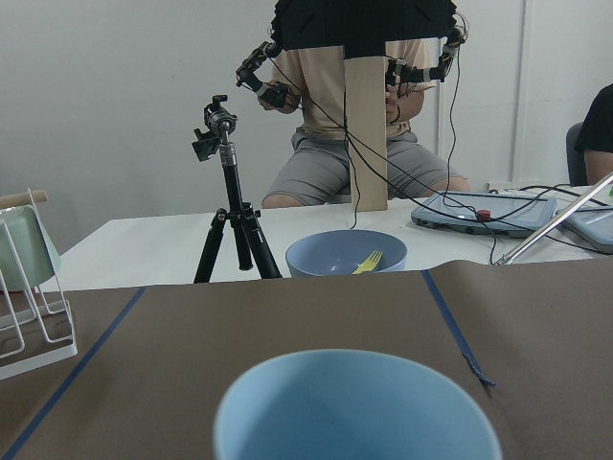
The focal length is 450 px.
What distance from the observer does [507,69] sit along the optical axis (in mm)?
2350

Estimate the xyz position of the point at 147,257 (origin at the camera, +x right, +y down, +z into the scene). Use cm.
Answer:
(-36.5, 5.7, 102.4)

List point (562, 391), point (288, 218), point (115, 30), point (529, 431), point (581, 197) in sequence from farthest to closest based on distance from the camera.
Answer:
point (115, 30) → point (288, 218) → point (581, 197) → point (562, 391) → point (529, 431)

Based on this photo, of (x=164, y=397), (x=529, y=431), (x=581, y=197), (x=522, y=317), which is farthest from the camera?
(x=581, y=197)

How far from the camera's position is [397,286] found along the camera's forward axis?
58.2 centimetres

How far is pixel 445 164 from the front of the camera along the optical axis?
55.56 inches

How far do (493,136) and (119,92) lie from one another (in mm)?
2044

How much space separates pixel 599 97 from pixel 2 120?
9.129 ft

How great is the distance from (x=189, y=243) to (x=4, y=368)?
63.5 centimetres

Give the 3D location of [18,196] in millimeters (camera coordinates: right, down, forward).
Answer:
(-306, -38, 471)

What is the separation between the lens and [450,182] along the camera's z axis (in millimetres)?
1322

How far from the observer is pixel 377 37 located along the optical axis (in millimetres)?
1066

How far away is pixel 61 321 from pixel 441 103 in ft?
7.410

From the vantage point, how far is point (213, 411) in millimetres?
393

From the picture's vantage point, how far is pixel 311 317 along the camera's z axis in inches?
20.69

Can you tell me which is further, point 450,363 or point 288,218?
point 288,218

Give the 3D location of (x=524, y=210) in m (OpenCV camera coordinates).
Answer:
(0.502, -0.051, 1.027)

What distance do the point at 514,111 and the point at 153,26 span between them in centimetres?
195.3

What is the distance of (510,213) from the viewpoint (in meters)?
1.011

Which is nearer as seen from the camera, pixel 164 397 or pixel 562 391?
pixel 562 391

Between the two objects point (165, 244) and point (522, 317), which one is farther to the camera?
point (165, 244)

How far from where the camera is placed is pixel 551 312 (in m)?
0.494

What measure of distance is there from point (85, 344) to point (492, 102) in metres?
2.426
